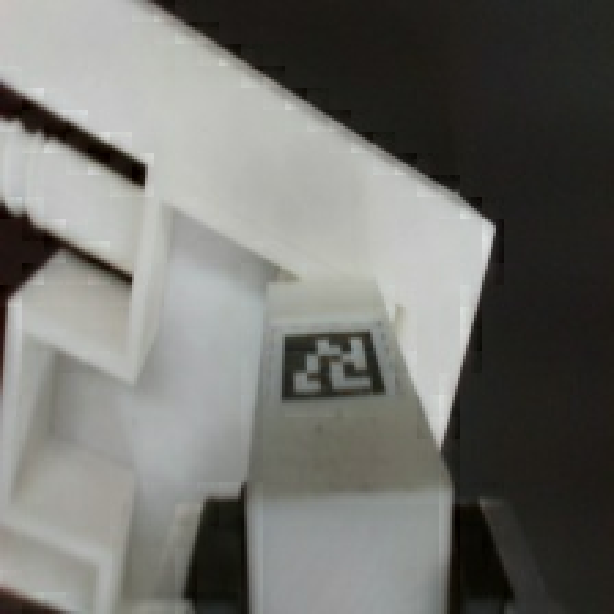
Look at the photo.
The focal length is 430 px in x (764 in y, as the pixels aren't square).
Of the notched block located at (124, 330) and the spot at (300, 470), the more remote from the camera is the notched block located at (124, 330).
The distance between the camera and the spot at (376, 524) comes out to 66mm.
The spot at (497, 256) sits 157mm from the camera.
The spot at (524, 346) is at a depth of 164mm.
